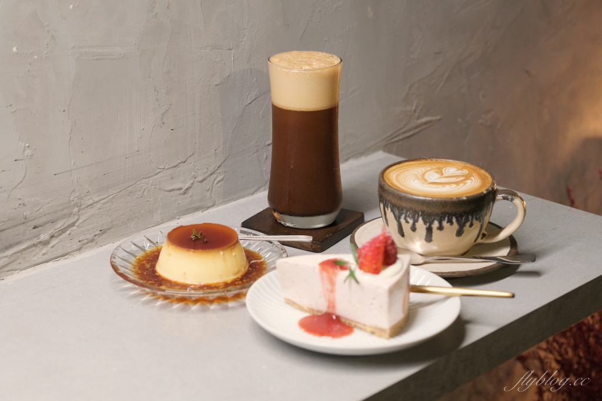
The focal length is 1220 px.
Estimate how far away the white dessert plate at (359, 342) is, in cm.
100.5
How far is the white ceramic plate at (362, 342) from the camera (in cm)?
100.5
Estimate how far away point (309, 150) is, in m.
1.14
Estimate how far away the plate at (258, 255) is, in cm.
108.8
